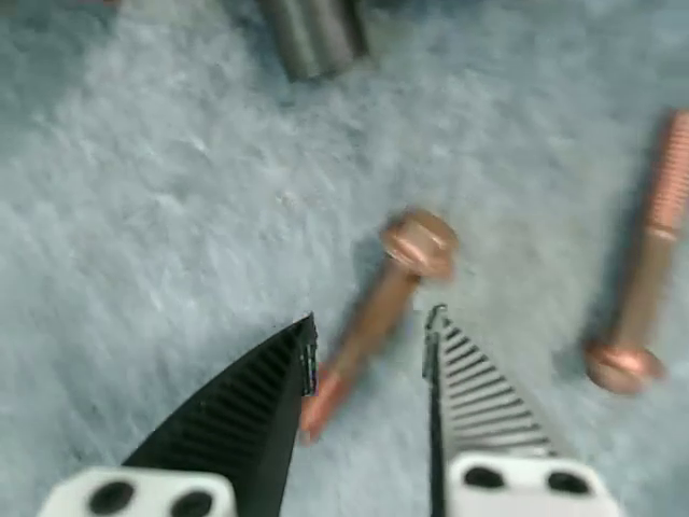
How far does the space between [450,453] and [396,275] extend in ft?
0.21

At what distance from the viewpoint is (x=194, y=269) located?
136 millimetres

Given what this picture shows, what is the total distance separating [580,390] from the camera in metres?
0.17

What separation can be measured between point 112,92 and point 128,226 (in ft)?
0.11

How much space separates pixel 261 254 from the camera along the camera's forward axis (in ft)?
0.45

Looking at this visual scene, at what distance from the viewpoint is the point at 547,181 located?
0.445 feet

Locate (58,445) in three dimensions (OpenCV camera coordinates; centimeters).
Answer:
(-9.2, 6.0, 15.7)

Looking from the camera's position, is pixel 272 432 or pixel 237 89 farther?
pixel 237 89

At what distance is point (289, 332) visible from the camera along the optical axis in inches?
4.80

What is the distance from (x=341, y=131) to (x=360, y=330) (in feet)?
0.19

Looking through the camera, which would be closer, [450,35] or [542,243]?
[450,35]

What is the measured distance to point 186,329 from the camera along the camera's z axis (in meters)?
0.14

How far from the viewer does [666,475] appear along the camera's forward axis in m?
0.19

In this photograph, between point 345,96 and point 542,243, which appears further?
point 542,243

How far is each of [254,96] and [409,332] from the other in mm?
82

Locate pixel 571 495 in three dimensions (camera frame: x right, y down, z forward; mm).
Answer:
(33, 35, 71)

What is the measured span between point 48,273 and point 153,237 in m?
0.03

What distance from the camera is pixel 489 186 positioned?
13.4 centimetres

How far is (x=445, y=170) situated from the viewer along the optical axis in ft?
0.43

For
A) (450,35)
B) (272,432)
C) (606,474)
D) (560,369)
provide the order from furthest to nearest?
(606,474)
(560,369)
(450,35)
(272,432)

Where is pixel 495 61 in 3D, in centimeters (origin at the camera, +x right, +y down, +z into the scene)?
(3.8, -4.9, 12.2)

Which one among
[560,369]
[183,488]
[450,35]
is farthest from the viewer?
[560,369]

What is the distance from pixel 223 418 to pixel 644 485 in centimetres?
17.9
